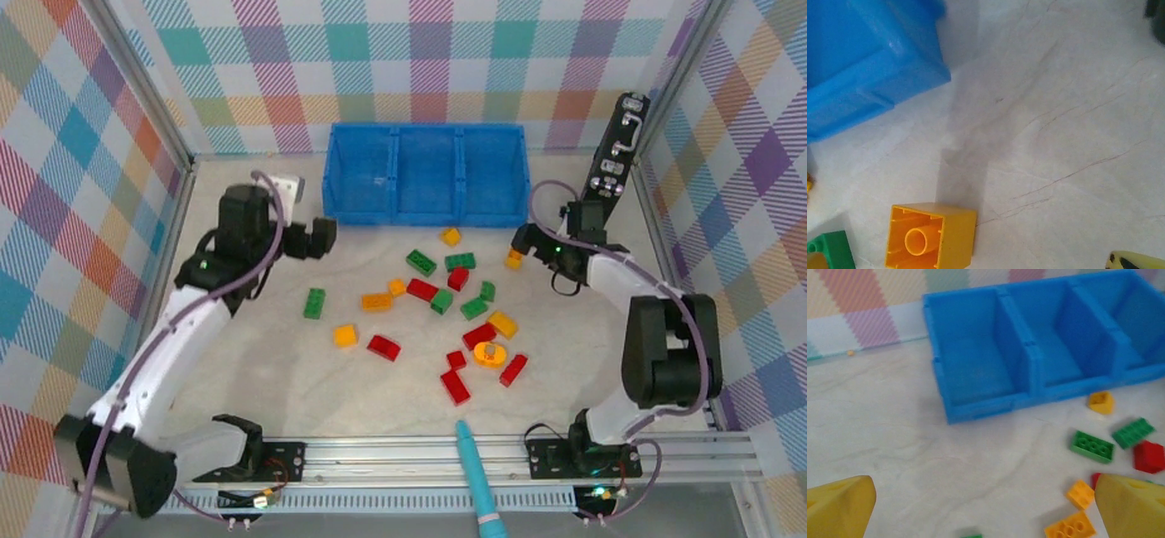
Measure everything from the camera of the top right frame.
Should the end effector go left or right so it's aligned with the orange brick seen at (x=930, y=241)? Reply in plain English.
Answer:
Relative to the gripper, the orange brick seen at (x=930, y=241) is on the left.
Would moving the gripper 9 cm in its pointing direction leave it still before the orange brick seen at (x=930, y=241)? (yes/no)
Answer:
No.
